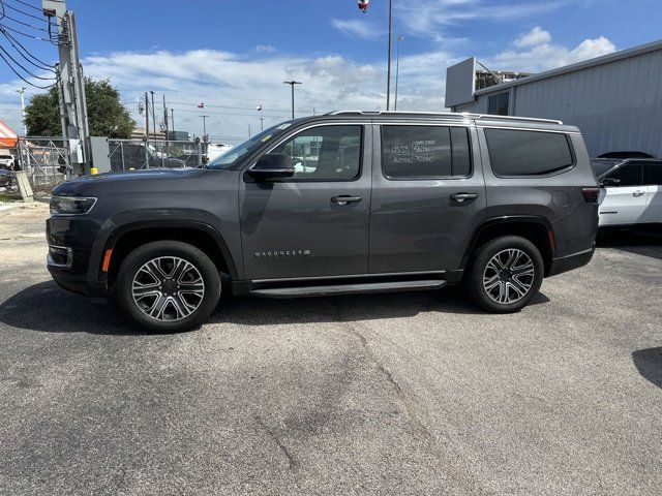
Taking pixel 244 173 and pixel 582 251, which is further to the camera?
pixel 582 251

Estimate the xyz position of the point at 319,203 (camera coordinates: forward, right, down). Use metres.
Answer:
(4.39, -0.11, -0.40)

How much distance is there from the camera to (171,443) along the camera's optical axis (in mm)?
2754

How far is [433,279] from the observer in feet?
16.1

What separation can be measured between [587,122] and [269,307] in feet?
41.1

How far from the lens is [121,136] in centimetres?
4909

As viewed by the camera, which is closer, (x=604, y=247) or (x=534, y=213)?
(x=534, y=213)

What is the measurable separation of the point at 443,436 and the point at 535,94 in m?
15.9

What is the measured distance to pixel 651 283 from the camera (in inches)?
257

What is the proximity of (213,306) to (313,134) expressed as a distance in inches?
71.0

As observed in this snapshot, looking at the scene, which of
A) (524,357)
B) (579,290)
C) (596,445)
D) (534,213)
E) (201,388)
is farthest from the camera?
(579,290)

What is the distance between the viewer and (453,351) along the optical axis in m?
4.11

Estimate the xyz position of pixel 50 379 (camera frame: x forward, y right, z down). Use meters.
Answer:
(3.48, -1.99, 0.93)

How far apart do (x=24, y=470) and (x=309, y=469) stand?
1.45m

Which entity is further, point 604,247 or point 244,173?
point 604,247

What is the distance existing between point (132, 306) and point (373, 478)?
8.75 ft

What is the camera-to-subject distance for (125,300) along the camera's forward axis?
13.8 feet

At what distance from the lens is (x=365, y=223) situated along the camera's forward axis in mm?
4531

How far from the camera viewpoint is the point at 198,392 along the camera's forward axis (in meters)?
3.35

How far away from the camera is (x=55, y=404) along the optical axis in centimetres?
314

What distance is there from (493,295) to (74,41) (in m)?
14.8

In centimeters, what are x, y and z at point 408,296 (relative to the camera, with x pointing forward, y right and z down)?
(570, 90, 56)

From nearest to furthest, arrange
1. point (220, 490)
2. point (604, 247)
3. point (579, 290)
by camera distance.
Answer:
point (220, 490), point (579, 290), point (604, 247)
